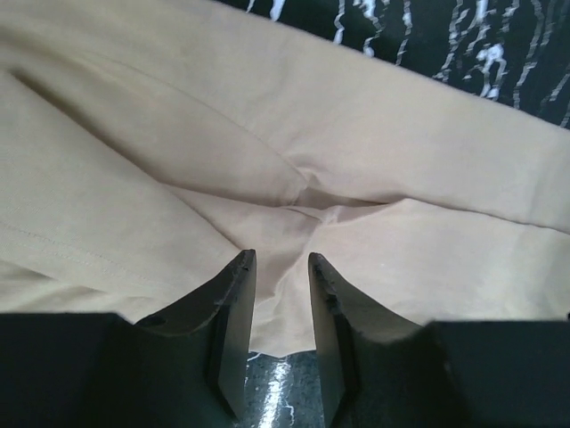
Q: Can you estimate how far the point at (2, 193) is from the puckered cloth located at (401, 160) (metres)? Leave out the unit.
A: 0.24
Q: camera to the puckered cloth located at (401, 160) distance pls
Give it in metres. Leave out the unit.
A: 0.26
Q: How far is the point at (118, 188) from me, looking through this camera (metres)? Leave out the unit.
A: 0.18
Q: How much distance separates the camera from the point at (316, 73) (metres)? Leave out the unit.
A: 0.21
